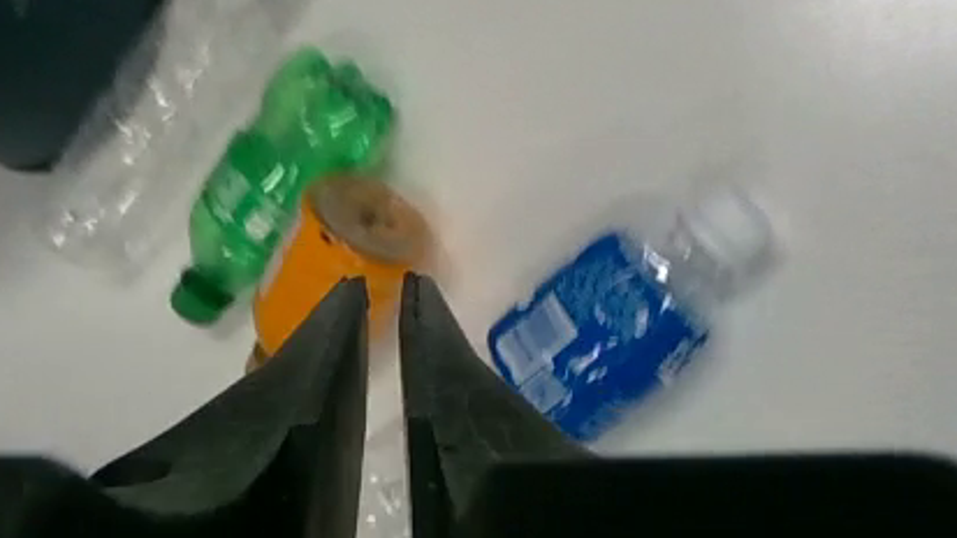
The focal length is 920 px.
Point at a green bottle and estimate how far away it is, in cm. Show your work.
Pixel: (323, 124)
Edges: (192, 252), (364, 79)
Apparent size = √((364 − 192)² + (252 − 79)²) = 244 px
True size ≈ 12.3 cm
Distance = focal length × true size ÷ apparent size = 920 × 12.3 ÷ 244 = 46.4 cm
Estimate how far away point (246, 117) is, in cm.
51.7
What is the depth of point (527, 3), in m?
0.435
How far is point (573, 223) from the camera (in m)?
0.417
